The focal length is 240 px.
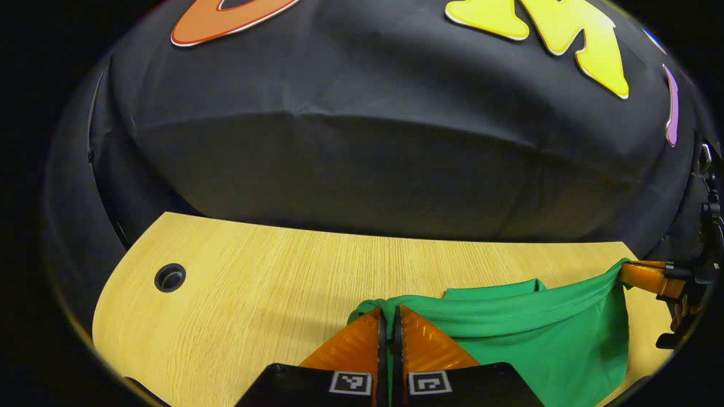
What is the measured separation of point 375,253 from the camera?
29.1cm

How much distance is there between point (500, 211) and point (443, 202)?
0.10 meters

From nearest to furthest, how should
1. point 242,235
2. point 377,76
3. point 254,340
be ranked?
point 254,340 < point 377,76 < point 242,235

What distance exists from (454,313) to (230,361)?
224 millimetres

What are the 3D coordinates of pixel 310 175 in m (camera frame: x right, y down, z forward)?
(-0.065, -0.040, 0.283)

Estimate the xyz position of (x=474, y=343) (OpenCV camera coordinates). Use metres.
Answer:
(0.103, 0.152, 0.163)

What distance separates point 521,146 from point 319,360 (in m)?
0.32

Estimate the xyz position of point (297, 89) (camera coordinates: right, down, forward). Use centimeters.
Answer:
(-7.7, -14.6, 22.6)

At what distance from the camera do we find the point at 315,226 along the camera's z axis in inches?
12.99

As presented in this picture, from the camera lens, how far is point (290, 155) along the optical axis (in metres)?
0.27

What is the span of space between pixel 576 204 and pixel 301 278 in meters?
0.45

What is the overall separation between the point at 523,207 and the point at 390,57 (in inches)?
11.61

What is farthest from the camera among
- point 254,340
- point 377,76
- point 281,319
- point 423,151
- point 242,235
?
point 242,235

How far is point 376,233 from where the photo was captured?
33.1cm

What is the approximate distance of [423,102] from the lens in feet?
0.73

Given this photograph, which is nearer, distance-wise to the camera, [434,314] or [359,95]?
[434,314]

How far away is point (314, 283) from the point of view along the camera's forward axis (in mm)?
240

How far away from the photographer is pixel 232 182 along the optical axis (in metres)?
0.29

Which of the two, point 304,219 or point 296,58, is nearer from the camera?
point 296,58

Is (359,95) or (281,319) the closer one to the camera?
(281,319)

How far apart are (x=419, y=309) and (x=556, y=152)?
0.29 meters

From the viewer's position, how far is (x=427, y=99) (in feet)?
0.73

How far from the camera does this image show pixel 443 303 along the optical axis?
19.6cm
